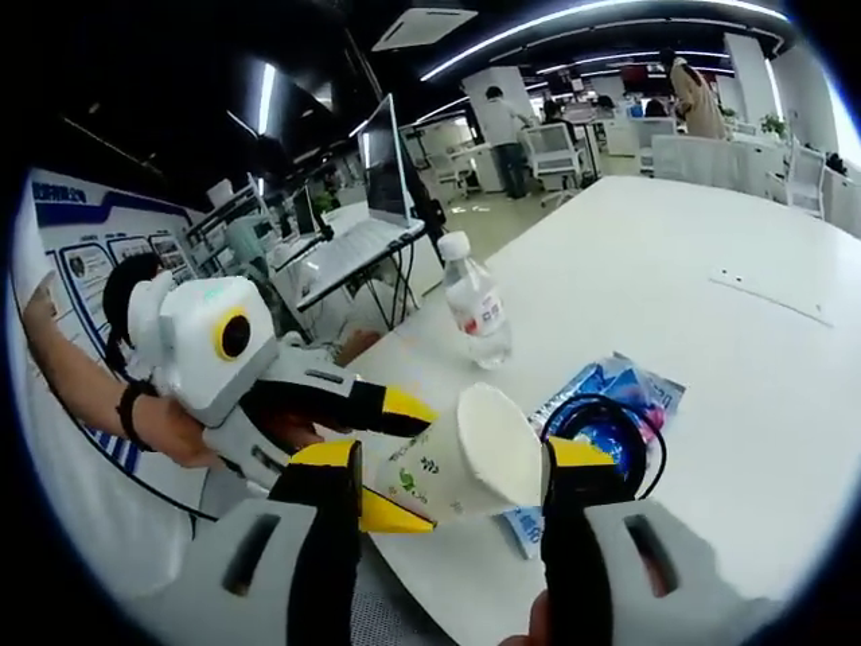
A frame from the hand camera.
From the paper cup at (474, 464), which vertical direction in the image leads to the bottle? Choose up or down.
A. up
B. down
A
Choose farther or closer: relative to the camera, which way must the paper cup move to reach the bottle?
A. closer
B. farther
B
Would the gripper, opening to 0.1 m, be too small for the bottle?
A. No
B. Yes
A
